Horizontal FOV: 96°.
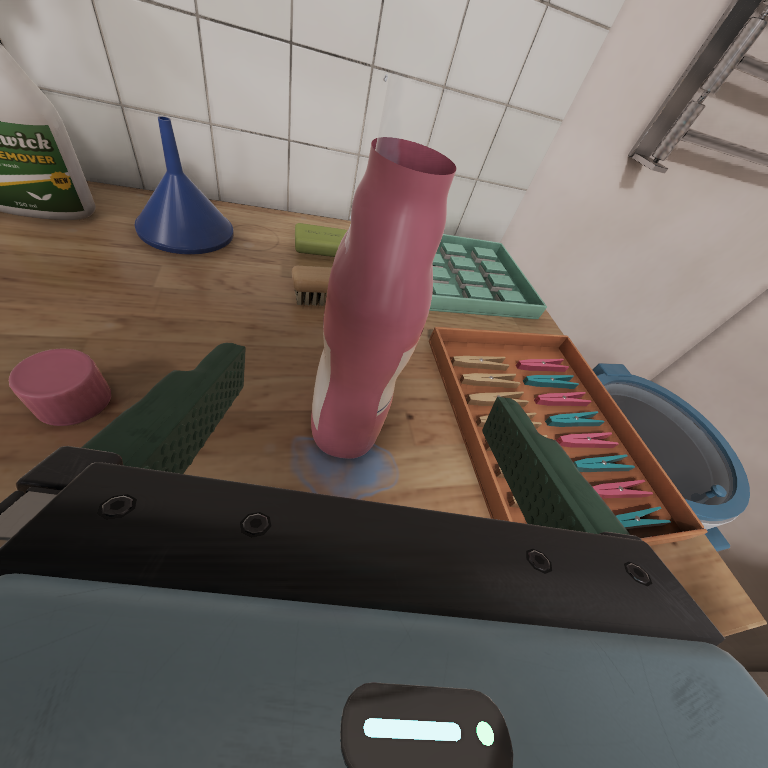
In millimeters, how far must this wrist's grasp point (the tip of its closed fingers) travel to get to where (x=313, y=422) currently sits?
149

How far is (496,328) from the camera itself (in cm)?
48.2

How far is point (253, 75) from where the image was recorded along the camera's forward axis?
421 mm

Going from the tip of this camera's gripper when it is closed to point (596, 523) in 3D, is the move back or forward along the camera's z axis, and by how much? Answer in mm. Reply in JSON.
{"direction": "back", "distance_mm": 59}

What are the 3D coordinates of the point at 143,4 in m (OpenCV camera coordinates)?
(-0.256, -0.405, 0.364)

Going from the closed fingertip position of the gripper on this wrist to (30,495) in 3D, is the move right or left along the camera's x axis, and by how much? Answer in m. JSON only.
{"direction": "left", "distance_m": 0.059}

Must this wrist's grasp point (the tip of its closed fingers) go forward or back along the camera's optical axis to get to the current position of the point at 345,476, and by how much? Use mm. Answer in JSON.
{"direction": "forward", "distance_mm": 138}

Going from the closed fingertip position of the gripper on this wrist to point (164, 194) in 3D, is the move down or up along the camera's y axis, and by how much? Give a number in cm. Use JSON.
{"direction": "up", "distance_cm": 22.8}

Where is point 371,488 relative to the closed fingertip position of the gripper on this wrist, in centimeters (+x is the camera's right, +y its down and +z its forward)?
(-0.6, 8.5, 13.6)

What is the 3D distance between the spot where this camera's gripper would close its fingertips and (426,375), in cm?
24.4

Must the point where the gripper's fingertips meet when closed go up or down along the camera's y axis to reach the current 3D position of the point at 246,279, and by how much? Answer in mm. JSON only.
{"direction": "up", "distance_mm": 133}

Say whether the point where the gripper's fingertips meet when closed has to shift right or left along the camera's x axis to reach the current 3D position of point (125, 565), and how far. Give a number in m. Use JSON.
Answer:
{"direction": "left", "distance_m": 0.030}

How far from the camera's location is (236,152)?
0.480m

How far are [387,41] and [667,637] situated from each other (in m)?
0.588

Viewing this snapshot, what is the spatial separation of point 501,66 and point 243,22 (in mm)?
324

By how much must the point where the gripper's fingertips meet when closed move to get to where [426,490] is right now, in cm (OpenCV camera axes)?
(4.2, 9.0, 14.7)

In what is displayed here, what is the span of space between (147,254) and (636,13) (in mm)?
690

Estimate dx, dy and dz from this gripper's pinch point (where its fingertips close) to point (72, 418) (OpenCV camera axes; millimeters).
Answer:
(-233, 23, 108)

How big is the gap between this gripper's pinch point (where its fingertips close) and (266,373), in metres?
0.218

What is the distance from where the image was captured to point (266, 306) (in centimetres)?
40.1
